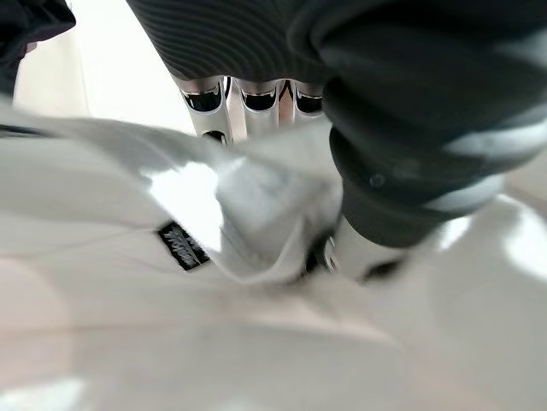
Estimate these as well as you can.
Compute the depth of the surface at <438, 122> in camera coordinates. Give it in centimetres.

Looking through the camera, the surface at <438, 122> is about 5.6 centimetres away.

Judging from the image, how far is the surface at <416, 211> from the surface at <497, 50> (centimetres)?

The Euclidean distance from the surface at <416, 211> to the surface at <497, 50> measures 4.8 centimetres.

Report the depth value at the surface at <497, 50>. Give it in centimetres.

The range from the camera to the surface at <497, 50> is 4.1 centimetres.

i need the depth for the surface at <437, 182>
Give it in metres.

In camera coordinates, the surface at <437, 182> has a depth of 0.070 metres.

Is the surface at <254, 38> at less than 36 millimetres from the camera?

No

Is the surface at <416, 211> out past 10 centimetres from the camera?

No

